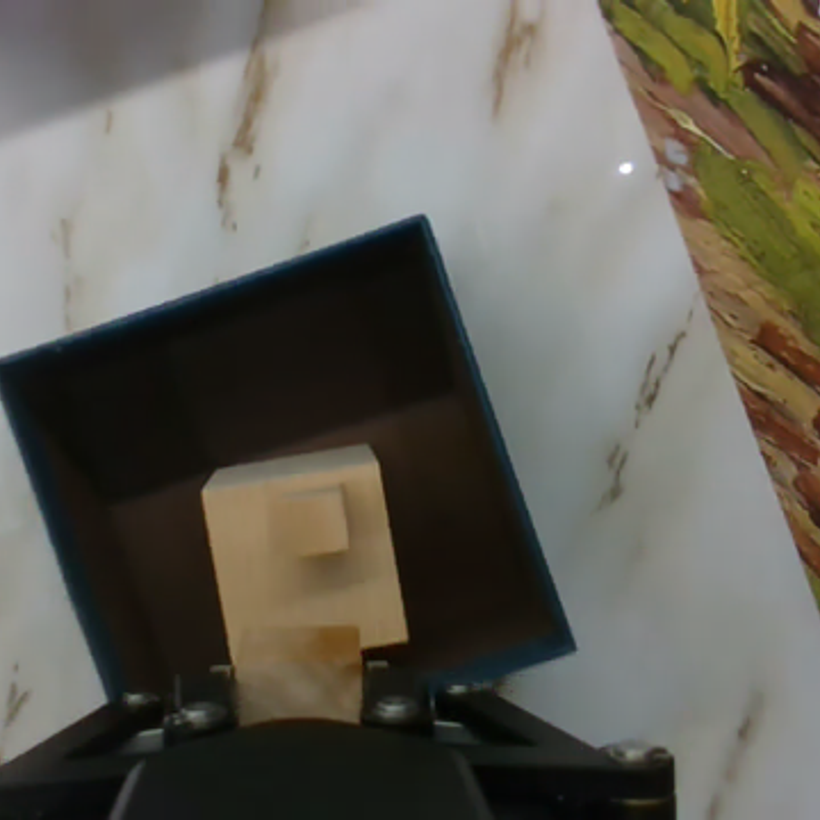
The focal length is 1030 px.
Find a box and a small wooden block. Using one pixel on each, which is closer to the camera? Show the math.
Box: pixel (306, 356), depth ≈ 38.8 cm
Small wooden block: pixel (306, 513), depth ≈ 31.3 cm
Comparison: 31.3 < 38.8
Closer to the camera: small wooden block
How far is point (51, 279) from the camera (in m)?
0.39
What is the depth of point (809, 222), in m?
0.39
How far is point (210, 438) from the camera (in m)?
0.39
